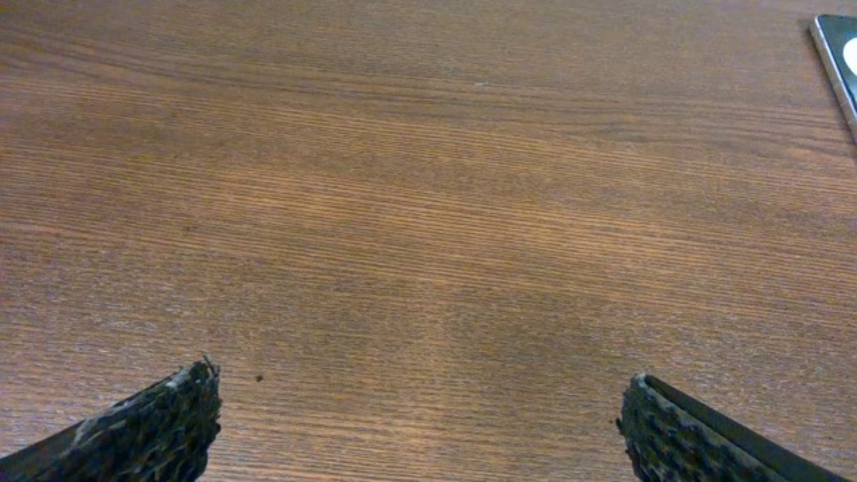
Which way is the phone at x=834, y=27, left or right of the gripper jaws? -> right
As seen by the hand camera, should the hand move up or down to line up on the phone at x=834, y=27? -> up
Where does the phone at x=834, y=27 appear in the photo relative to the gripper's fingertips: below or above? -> above
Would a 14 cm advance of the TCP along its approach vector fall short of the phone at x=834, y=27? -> yes
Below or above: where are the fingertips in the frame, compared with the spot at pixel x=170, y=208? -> below
